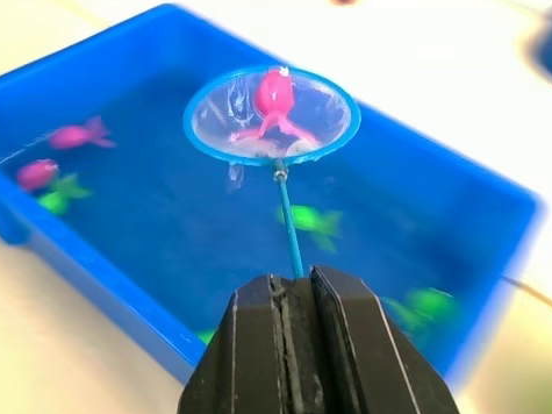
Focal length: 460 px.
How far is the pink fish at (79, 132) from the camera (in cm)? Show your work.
True size ≈ 3.6 cm
Opposite edges: (51, 134), (108, 131)
Size in pixels = √((108 − 51)² + (134 − 131)²) = 57 px
Distance = focal length × true size / size in pixels = 460 × 3.6 / 57 = 29.1 cm
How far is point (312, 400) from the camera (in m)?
0.061
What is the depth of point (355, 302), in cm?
7.2
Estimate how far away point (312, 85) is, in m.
0.206
